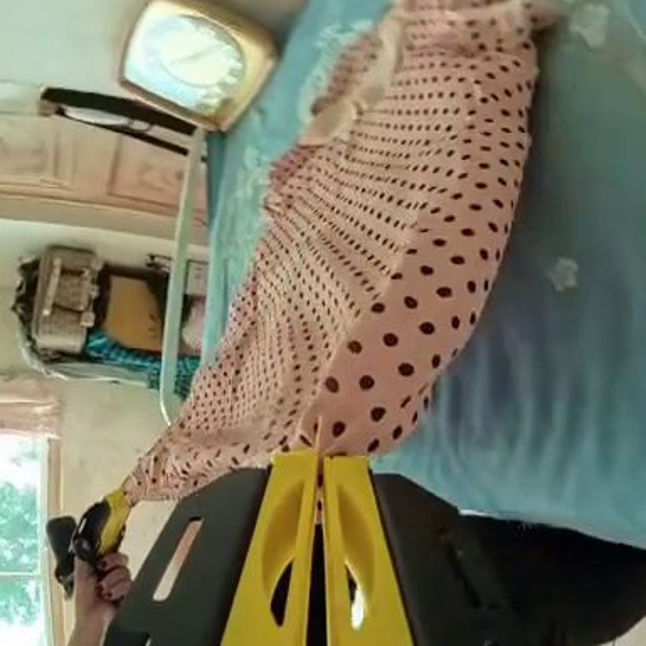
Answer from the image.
Question: Estimate the distance that separates the surface at <14, 162> and the surface at <42, 325>. (in centimeters)
Answer: 71.8 centimeters.

Question: The surface at <387, 589> and the surface at <227, 66>: which one is nearer to the camera?
Answer: The surface at <387, 589>.

Question: Taking depth into account, what's the distance between the surface at <227, 66> and the surface at <127, 93> in centimeters?
Answer: 25.7 centimeters.

Question: Who is nearer to the camera, the surface at <485, 355> or the surface at <127, 337>?
Answer: The surface at <485, 355>.

Question: Report the depth value at the surface at <42, 325>. (in centimeters)
Answer: 183.3 centimeters.

Question: Estimate the distance between the camera and the surface at <127, 93>. (in centimeters)
Answer: 100.0 centimeters.

Question: depth of the surface at <14, 162>
(in centimeters)
Answer: 142.4 centimeters.

